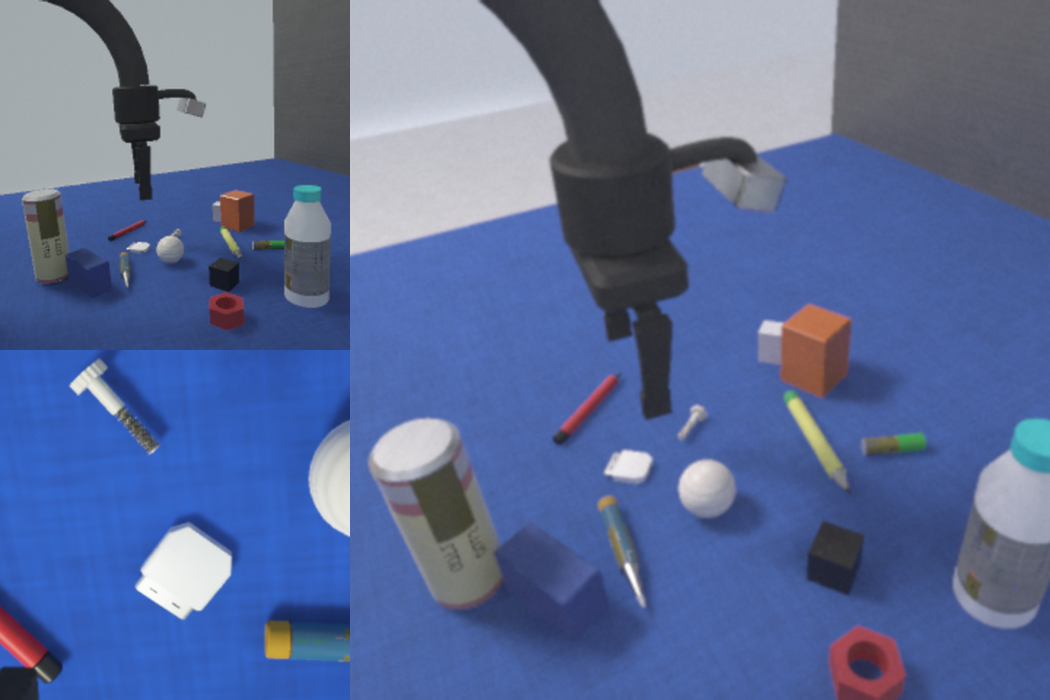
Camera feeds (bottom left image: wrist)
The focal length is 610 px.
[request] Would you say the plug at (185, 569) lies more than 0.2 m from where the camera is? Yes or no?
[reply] Yes.
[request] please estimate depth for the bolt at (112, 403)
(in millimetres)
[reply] About 215 mm.
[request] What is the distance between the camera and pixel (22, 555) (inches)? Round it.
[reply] About 10 in.
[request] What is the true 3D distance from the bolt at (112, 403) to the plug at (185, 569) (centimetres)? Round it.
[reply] About 7 cm.
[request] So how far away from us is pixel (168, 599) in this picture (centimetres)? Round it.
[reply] About 24 cm.
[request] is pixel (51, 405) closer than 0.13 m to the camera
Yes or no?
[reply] No.
